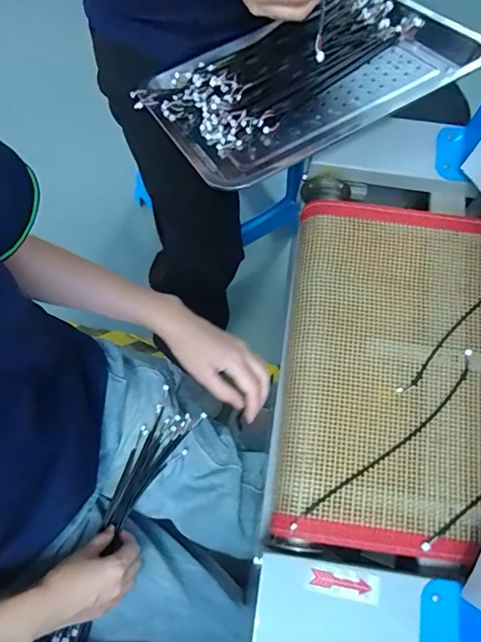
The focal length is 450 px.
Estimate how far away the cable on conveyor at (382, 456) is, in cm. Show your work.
Edges: (299, 518), (468, 357)
Actual size ≈ 24.5 cm
Size in the image = sqrt((468 - 299)^2 + (518 - 357)^2) = 233 px
Depth = focal length * actual size / size in the image = 450 * 24.5 / 233 = 47.3 cm
